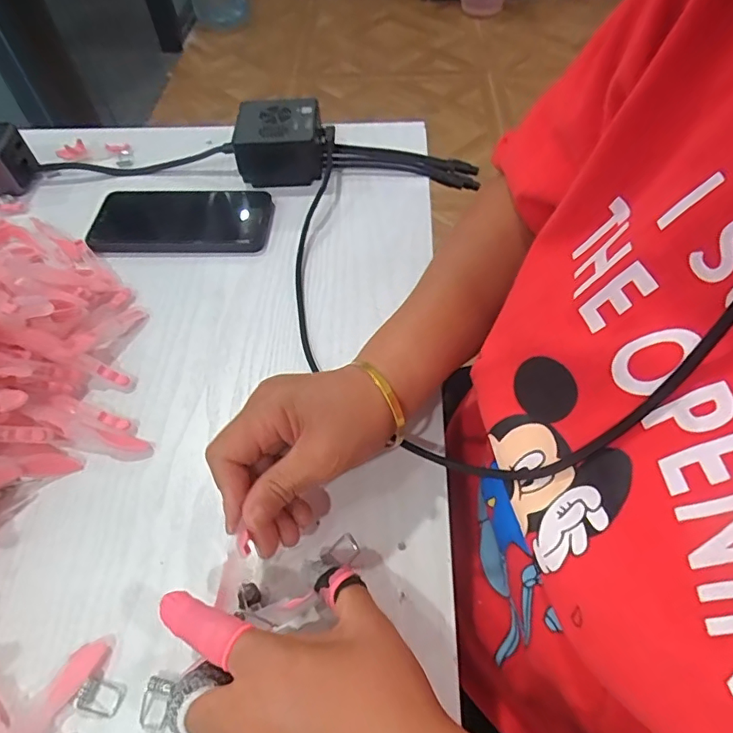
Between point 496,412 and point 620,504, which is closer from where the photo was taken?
point 620,504

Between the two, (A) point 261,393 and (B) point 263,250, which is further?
(B) point 263,250

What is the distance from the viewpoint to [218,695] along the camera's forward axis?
218 millimetres

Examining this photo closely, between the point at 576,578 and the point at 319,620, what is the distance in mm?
140

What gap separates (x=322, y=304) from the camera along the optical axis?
41.3 centimetres

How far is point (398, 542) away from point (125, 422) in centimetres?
20.1

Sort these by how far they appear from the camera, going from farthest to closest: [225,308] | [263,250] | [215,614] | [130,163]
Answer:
[130,163] > [263,250] > [225,308] > [215,614]

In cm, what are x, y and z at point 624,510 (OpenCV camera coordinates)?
(10.5, 5.9, 20.8)

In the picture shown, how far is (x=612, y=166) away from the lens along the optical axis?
233 mm

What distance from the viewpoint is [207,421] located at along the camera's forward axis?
1.154 ft

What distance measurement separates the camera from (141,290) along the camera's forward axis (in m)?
0.430

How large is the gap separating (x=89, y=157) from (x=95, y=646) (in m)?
0.472

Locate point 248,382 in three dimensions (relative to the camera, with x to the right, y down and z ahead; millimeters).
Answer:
(-86, 12, 372)

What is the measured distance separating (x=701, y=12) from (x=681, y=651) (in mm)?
227

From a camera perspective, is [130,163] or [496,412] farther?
[130,163]

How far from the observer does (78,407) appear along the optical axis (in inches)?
14.04

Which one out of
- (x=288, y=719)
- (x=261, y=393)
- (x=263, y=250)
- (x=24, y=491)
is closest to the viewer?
(x=288, y=719)

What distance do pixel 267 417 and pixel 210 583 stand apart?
0.111 metres

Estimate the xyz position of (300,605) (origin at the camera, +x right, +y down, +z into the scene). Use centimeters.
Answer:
(-3.4, 12.4, 26.5)

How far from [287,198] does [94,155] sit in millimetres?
221

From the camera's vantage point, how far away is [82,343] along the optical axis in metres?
0.370

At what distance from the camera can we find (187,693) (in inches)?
8.71

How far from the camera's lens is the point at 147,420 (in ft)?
1.167
